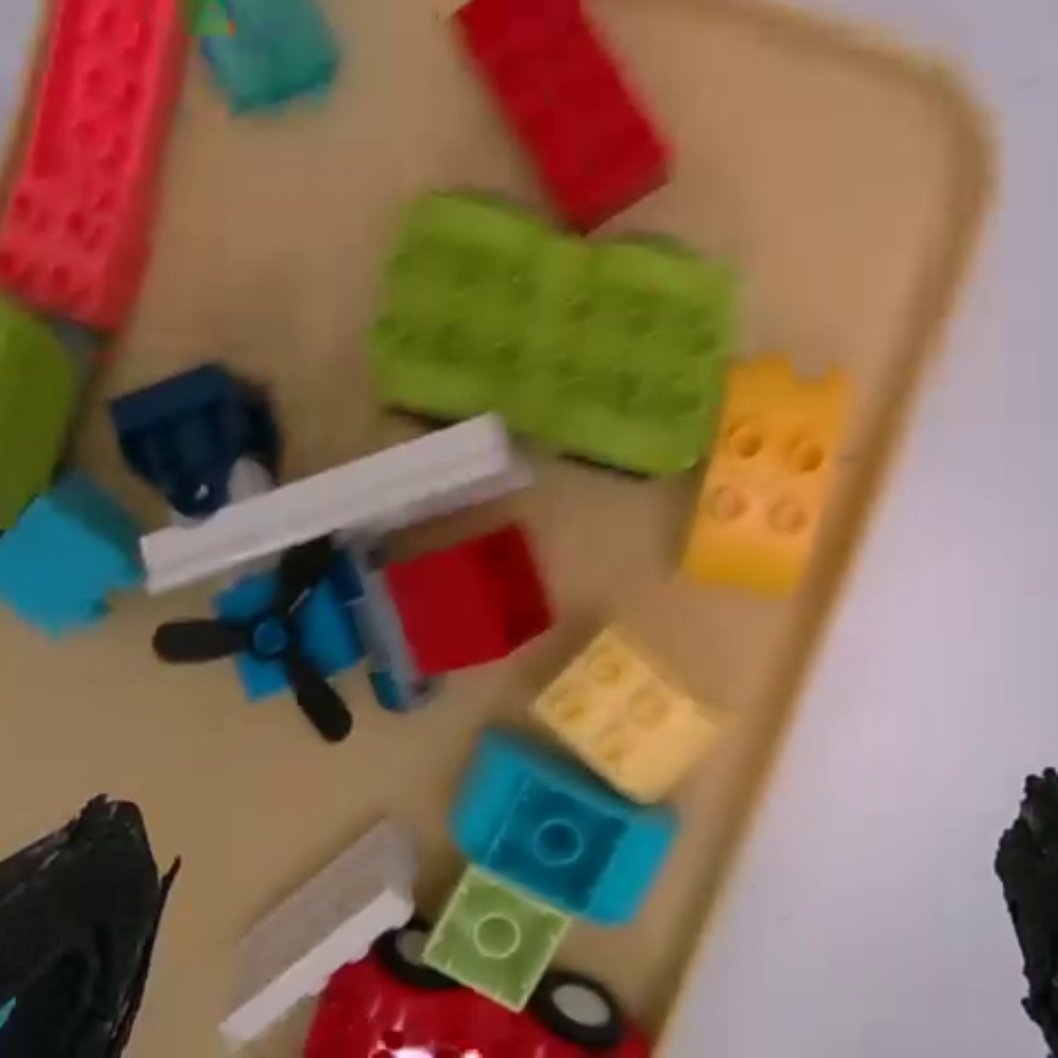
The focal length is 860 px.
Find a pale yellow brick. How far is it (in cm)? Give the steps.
Position in the image: (627, 710)
Opposite edges: (569, 664), (688, 773)
Size in pixels = √((688 - 569)² + (773 - 664)²) = 161 px
Actual size ≈ 4.8 cm
Depth = focal length · actual size / size in pixels = 860 · 4.8 / 161 = 25.6 cm
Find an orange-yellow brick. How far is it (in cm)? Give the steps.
Position in the image: (765, 477)
Opposite edges: (740, 588), (797, 373)
Size in pixels = √((797 - 740)² + (588 - 373)²) = 222 px
Actual size ≈ 6.1 cm
Depth = focal length · actual size / size in pixels = 860 · 6.1 / 222 = 23.6 cm
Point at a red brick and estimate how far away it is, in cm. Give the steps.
Position in the image: (567, 113)
Opposite edges: (510, 127), (617, 66)
Size in pixels = √((617 - 510)² + (127 - 66)²) = 123 px
Actual size ≈ 3.3 cm
Depth = focal length · actual size / size in pixels = 860 · 3.3 / 123 = 23.1 cm
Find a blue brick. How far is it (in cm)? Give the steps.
Position in the image: (565, 827)
Opposite edges: (460, 780), (653, 878)
Size in pixels = √((653 - 460)² + (878 - 780)²) = 216 px
Actual size ≈ 6.1 cm
Depth = focal length · actual size / size in pixels = 860 · 6.1 / 216 = 24.3 cm
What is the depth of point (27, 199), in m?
0.249
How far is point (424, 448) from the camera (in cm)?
22.2
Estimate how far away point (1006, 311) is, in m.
0.247
